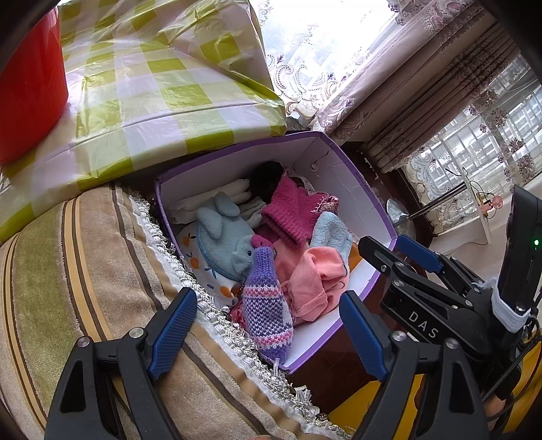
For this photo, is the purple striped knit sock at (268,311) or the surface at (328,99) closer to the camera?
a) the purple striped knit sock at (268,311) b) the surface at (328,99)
a)
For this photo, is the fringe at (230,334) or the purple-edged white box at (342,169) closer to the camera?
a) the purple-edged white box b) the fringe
b)
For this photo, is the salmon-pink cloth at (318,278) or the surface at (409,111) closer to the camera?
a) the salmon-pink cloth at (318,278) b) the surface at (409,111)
a)
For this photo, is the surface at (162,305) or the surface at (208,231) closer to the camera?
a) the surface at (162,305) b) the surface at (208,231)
a)
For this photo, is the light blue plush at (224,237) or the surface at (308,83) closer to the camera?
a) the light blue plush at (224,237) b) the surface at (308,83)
a)
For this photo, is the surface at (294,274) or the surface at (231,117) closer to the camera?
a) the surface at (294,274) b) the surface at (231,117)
b)
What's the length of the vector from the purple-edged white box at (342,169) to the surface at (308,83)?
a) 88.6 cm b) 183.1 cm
a)
